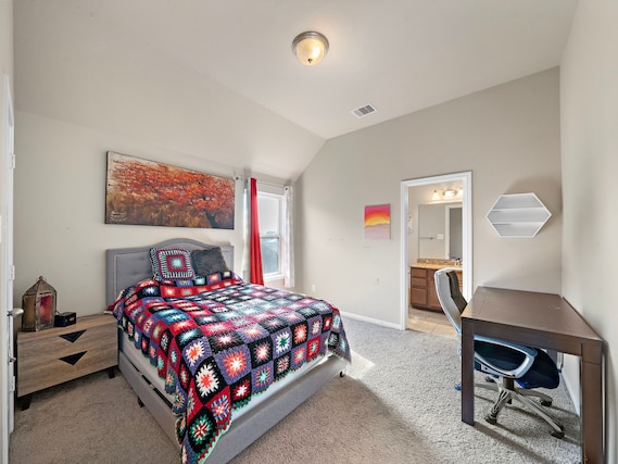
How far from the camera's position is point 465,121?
303 centimetres

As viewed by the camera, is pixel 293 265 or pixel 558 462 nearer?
pixel 558 462

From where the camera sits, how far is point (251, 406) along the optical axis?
5.41 ft

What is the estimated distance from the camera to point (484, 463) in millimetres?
1481

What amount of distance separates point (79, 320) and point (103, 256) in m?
0.66

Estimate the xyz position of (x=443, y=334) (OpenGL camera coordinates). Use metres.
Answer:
(1.79, -1.35, -3.38)

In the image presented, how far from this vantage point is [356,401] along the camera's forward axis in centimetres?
205

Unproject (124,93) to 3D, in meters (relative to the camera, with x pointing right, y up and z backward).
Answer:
(-1.82, 1.36, -2.58)

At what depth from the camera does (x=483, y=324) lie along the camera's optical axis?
173cm

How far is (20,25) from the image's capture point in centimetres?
191

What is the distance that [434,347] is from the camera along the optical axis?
3.00m

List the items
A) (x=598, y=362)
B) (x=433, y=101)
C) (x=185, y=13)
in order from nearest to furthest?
1. (x=598, y=362)
2. (x=185, y=13)
3. (x=433, y=101)

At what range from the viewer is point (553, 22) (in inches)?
77.8

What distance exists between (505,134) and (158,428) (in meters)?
4.12

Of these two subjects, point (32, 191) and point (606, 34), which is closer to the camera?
point (606, 34)

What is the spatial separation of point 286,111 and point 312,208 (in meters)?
1.74

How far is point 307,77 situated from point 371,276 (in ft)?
8.99

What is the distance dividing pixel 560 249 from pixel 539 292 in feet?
1.55

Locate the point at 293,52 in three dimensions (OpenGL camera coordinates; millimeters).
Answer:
(-130, 1569, -2257)

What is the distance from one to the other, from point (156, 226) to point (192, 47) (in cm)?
200

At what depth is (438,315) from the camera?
4.17m

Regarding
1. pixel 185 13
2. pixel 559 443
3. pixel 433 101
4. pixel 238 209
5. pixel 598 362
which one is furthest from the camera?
pixel 238 209

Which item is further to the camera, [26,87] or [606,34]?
[26,87]
